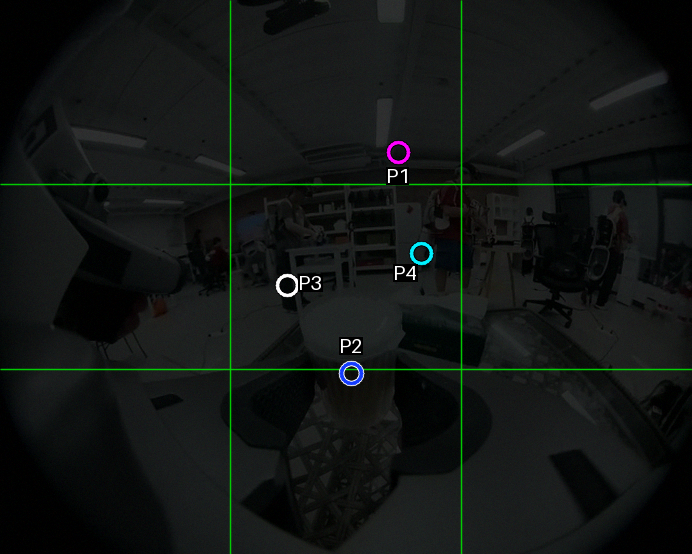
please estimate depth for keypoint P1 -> Close to 3.20 metres.
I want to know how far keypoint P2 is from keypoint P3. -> Approximately 1.98 metres.
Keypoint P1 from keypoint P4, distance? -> approx 3.01 metres
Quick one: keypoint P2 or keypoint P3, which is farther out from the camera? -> I'd go with keypoint P3.
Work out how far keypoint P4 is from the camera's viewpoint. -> 1.77 metres or so.
